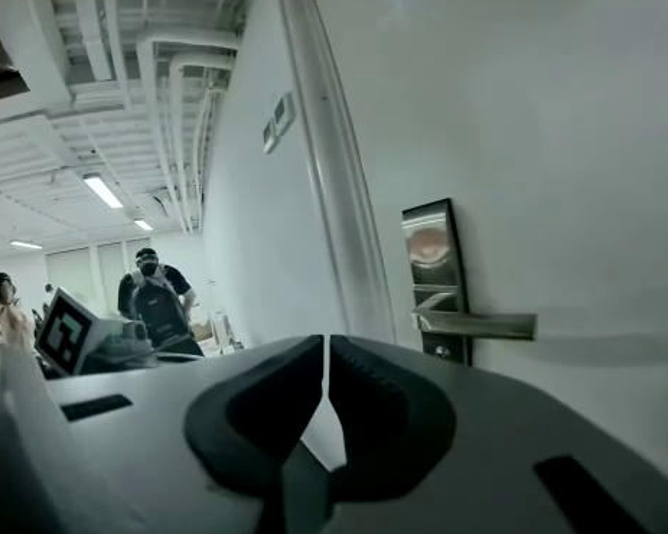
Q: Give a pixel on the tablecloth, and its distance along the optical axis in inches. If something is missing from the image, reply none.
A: none
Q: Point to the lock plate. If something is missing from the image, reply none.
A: (433, 269)
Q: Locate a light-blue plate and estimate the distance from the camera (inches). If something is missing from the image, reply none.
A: none
